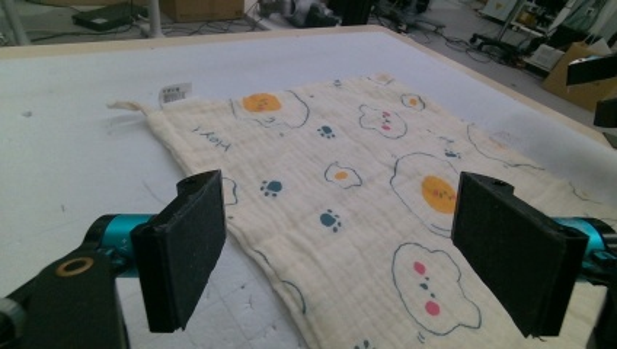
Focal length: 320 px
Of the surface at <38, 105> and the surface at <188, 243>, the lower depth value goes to the surface at <188, 243>.
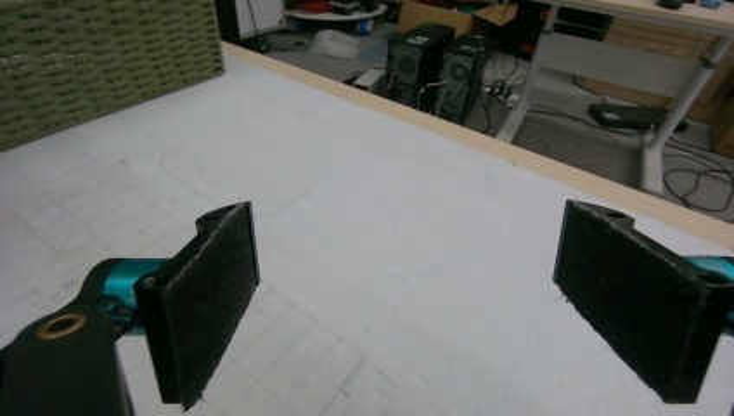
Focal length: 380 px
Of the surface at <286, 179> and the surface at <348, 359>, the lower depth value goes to the surface at <348, 359>.
